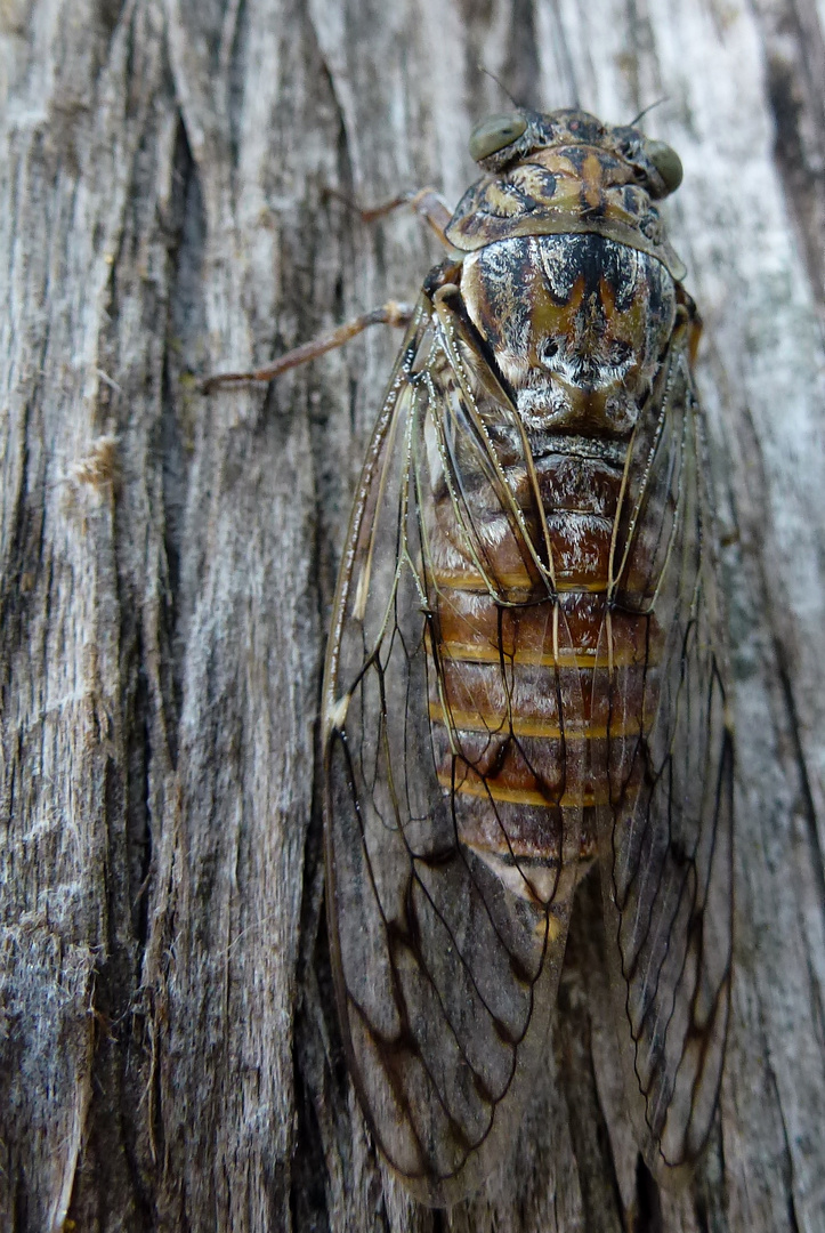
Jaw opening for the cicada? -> 16 millimetres
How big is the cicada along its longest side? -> 44 millimetres
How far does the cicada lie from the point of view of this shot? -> 40 millimetres
